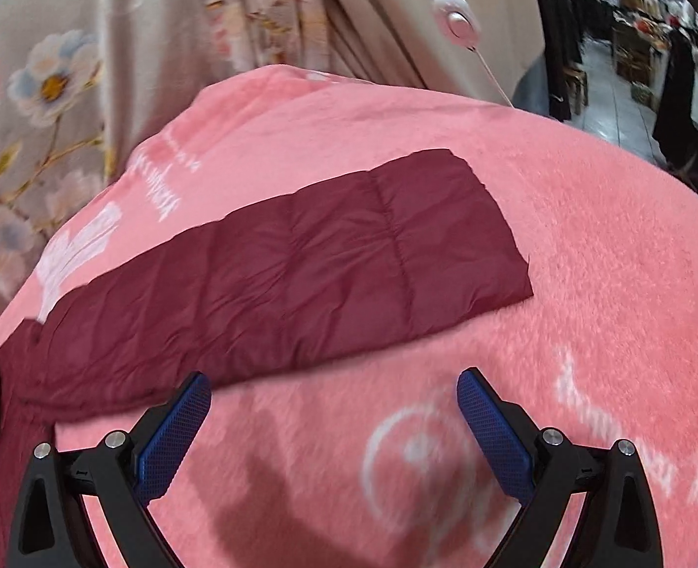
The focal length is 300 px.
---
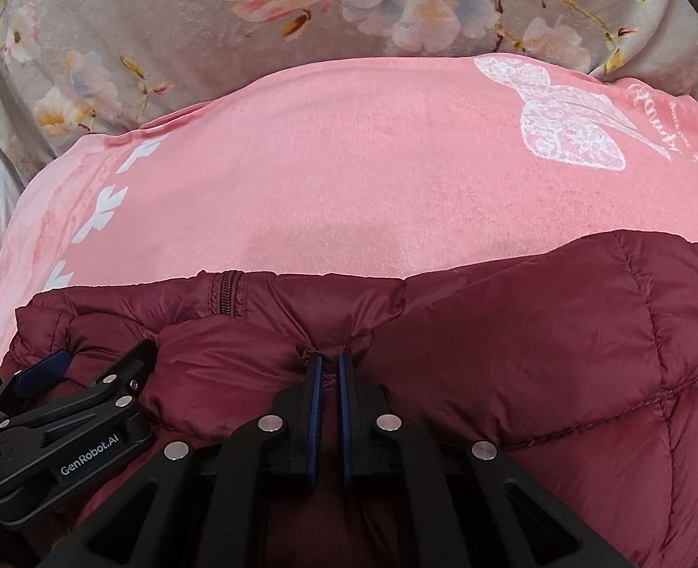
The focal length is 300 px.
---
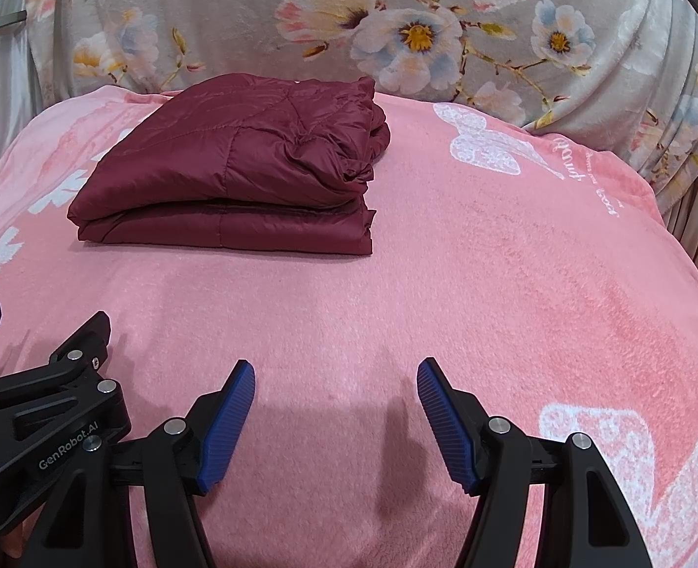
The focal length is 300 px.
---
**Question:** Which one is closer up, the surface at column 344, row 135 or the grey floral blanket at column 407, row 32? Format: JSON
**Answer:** {"result": "surface at column 344, row 135"}

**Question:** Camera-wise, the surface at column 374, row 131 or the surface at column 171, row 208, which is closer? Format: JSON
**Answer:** {"result": "surface at column 171, row 208"}

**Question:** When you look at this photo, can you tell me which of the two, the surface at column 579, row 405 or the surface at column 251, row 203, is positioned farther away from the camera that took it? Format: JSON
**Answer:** {"result": "surface at column 251, row 203"}

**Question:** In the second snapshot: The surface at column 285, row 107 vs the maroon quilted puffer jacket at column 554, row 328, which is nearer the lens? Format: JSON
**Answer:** {"result": "maroon quilted puffer jacket at column 554, row 328"}

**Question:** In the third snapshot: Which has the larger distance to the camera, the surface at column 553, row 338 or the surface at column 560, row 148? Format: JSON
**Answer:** {"result": "surface at column 560, row 148"}

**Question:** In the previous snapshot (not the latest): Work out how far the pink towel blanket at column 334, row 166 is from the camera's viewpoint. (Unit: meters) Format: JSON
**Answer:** {"result_m": 0.229}

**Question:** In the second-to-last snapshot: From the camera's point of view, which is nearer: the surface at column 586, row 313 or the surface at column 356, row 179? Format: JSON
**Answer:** {"result": "surface at column 586, row 313"}

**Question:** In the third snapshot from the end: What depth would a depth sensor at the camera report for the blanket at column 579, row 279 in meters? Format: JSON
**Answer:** {"result_m": 0.154}

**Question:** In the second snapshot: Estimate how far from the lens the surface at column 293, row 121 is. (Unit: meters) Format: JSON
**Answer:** {"result_m": 0.281}

